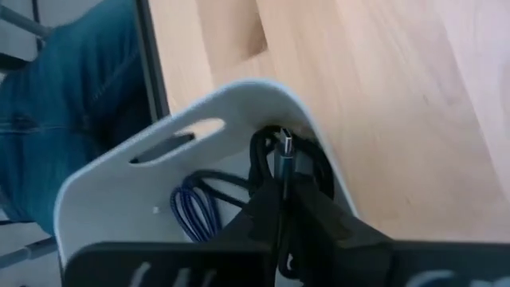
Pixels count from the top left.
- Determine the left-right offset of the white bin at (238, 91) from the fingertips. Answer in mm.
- Left 17 mm.
